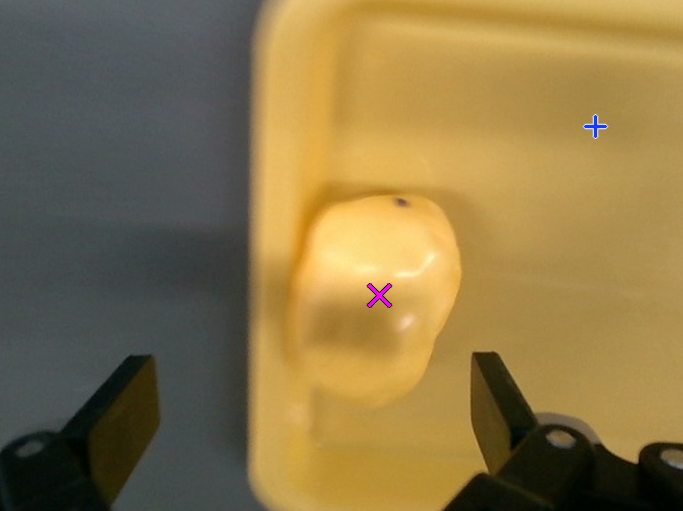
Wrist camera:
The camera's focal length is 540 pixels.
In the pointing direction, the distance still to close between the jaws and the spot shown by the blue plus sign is 2 inches.
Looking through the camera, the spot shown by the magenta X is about 8 inches away.
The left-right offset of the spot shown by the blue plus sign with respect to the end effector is 4 inches to the right.
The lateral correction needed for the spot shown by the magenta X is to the right.
